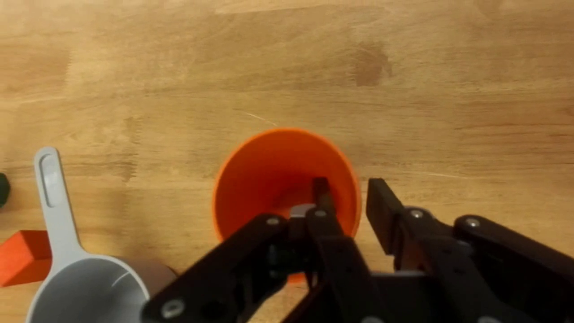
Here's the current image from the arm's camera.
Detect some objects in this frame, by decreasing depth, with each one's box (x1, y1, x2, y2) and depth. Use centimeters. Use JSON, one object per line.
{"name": "dark green object", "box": [0, 173, 10, 208], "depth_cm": 29.1}
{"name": "orange block", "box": [0, 230, 52, 287], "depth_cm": 24.0}
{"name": "gray measuring cup", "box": [26, 147, 175, 323], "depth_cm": 22.9}

